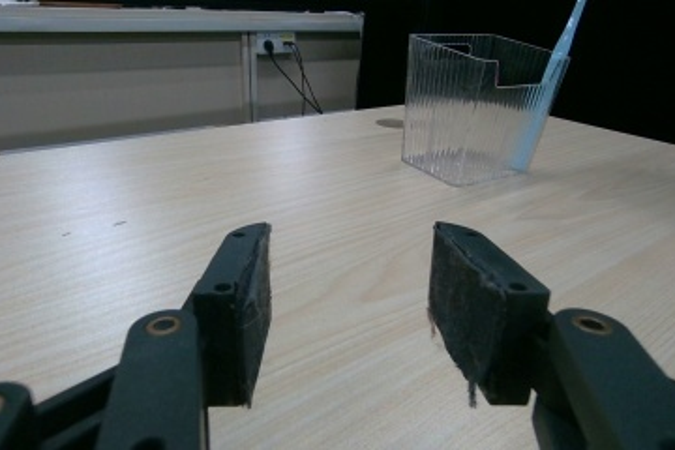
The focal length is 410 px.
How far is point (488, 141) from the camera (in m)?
0.336
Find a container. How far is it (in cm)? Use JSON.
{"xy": [469, 104], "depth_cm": 31.3}
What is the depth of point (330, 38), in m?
1.672
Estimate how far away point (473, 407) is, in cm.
15.6
